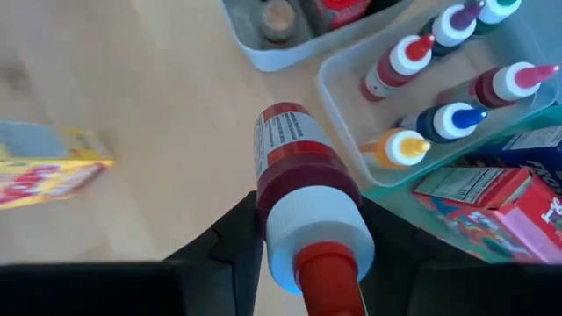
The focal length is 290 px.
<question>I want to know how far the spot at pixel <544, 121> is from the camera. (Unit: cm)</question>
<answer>Somewhere near 25.3 centimetres.</answer>
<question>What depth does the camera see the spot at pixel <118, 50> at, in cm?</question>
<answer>It's 32.1 centimetres away.</answer>
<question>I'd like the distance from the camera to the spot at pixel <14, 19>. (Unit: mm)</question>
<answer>323 millimetres or so.</answer>
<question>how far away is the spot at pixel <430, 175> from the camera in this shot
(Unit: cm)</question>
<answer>Depth: 29.5 centimetres.</answer>
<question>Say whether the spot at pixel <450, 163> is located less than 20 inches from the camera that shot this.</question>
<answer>yes</answer>
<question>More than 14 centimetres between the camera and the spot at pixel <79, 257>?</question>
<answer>yes</answer>
